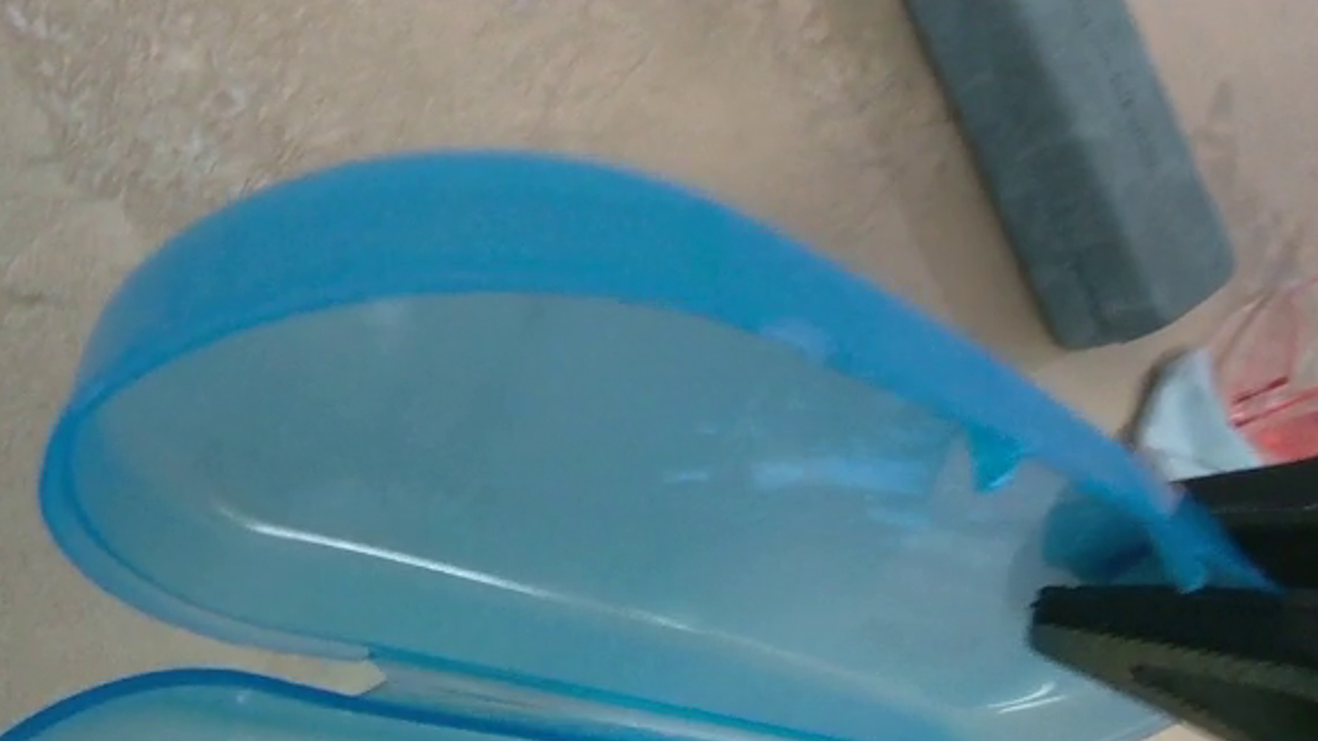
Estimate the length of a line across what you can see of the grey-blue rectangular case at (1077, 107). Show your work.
Actual size ≈ 6.9 cm
Edges: (970, 154), (1156, 73)
Size in pixels = sqrt((1156 - 970)^2 + (154 - 73)^2) = 203 px
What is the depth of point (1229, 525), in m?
0.123
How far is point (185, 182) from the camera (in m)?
0.170
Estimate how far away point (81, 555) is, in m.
0.148
